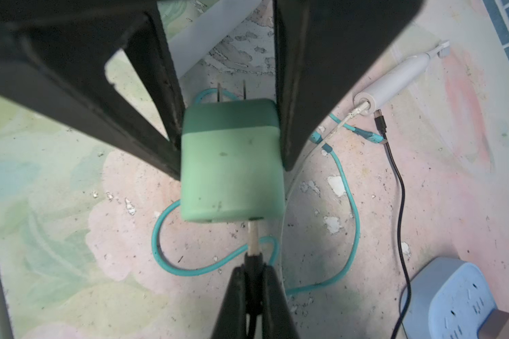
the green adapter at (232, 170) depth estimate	3.3 inches
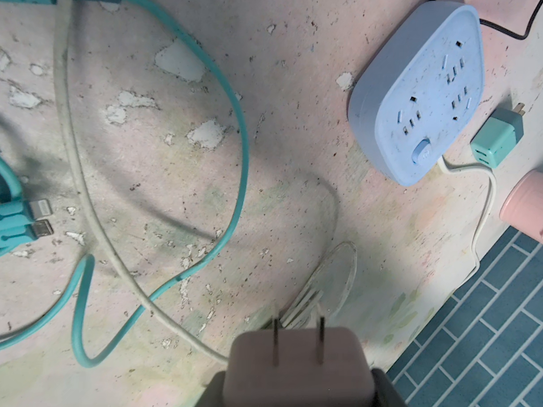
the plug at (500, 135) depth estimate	12.0 inches
